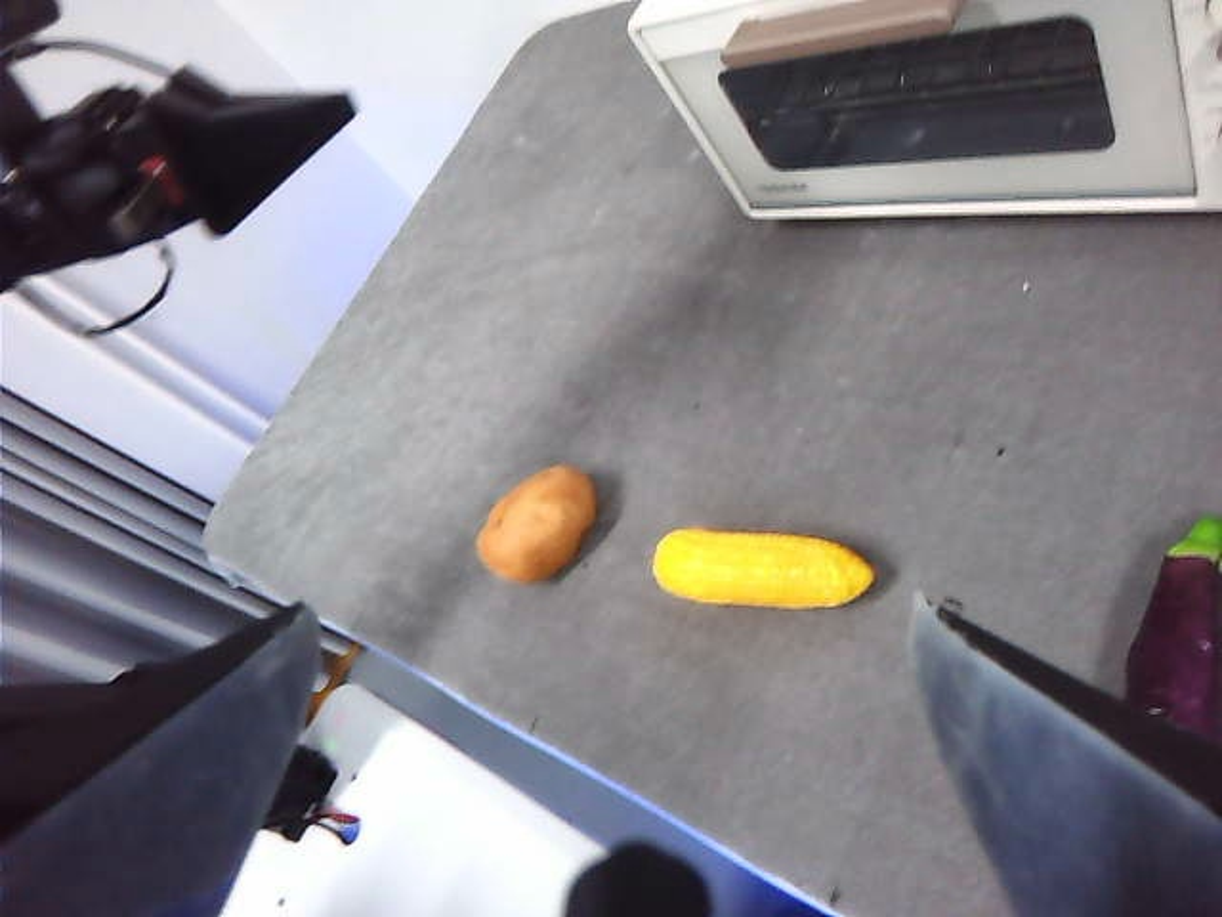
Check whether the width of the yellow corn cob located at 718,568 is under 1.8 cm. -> No.
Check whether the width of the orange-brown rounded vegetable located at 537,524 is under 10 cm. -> Yes.
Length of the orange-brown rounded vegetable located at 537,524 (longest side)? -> 9.1 cm.
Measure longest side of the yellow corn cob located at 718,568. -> 12.8 cm.
